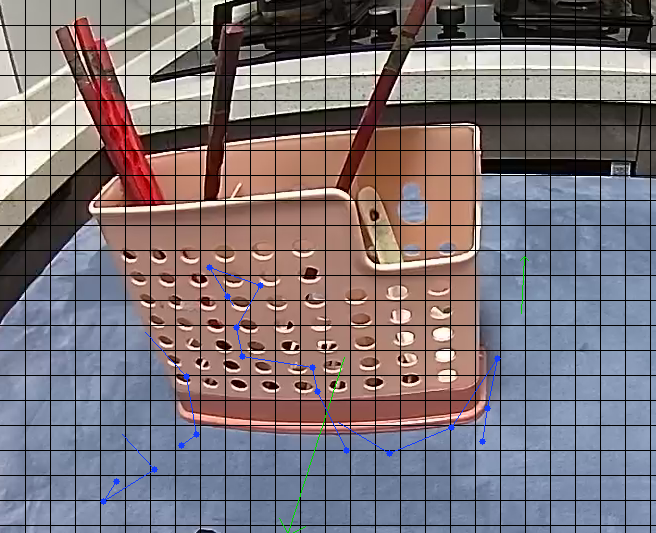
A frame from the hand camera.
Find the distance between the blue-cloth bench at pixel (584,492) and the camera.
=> 10.5 inches
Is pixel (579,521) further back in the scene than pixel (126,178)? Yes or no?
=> No
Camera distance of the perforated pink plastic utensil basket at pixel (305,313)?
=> 11.5 inches
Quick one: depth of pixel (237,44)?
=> 8.8 inches
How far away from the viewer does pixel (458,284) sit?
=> 10.8 inches
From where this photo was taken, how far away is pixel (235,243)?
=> 10.9 inches
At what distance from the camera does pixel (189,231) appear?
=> 11.0 inches
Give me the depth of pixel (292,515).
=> 11.7 inches
